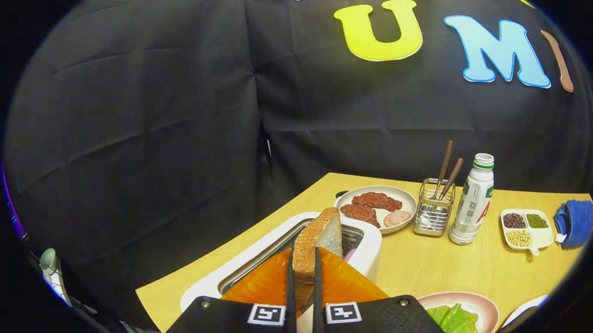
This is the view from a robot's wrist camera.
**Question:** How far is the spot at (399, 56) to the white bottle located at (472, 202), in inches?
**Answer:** About 22.6 in.

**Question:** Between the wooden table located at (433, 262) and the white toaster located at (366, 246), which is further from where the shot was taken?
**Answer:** The wooden table.

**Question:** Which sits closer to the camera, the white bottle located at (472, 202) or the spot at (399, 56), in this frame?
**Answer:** The white bottle located at (472, 202).

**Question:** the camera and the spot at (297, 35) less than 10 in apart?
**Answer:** Nope.

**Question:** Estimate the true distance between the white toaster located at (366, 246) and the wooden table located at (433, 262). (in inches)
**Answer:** About 9.8 in.

